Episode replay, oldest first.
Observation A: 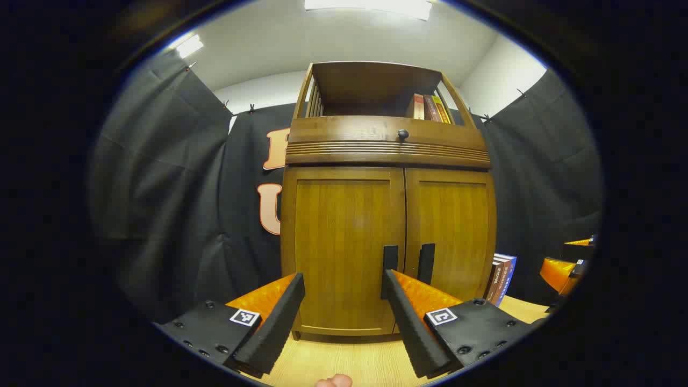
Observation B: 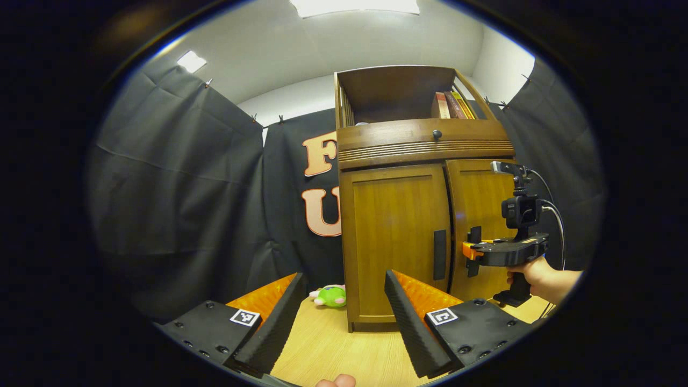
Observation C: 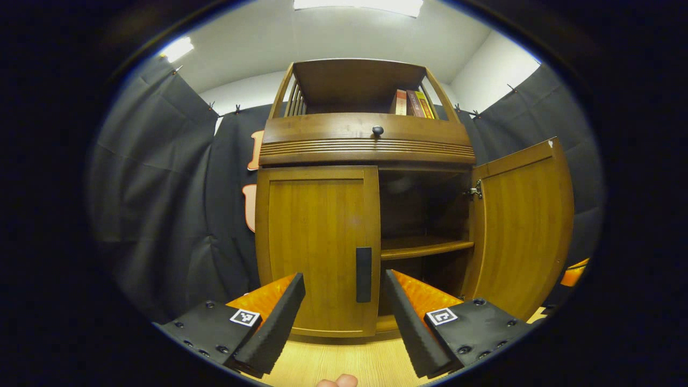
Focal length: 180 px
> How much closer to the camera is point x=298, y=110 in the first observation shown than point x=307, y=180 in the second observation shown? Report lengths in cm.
63.4
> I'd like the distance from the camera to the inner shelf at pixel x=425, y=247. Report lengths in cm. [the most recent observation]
37.6
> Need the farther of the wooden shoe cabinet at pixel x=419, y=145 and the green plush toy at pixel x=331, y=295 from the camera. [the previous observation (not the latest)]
green plush toy
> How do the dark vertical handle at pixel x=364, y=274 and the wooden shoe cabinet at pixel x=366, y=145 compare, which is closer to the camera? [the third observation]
dark vertical handle
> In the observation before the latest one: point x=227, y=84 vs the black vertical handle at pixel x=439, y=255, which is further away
point x=227, y=84
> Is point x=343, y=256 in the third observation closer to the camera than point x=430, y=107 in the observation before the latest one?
Yes.
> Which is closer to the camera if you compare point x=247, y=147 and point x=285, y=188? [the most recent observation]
point x=285, y=188
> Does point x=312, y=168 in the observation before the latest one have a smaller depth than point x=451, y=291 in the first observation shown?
No.
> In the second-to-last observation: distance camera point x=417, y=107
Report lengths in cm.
79.8
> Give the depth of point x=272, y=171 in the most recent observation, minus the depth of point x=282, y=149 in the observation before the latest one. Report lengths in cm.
-81.9
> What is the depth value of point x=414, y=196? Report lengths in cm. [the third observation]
71.8
